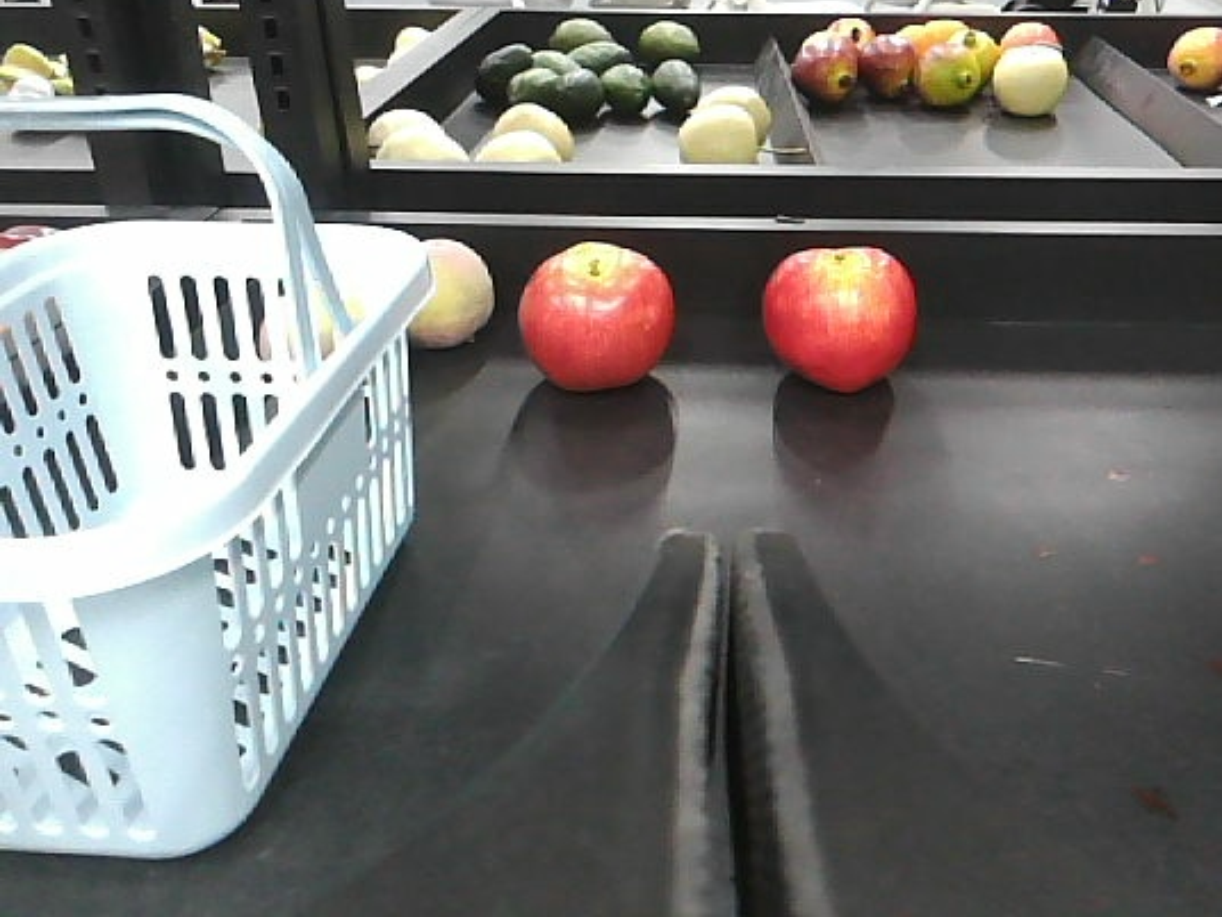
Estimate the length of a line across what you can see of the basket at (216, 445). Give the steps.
Real size: about 25.8 cm
Endpoints: (216, 106), (216, 842)
Apparent size = 842 - 106 = 736 px
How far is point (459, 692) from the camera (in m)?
0.485
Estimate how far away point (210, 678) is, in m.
0.377
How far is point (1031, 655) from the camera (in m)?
0.505
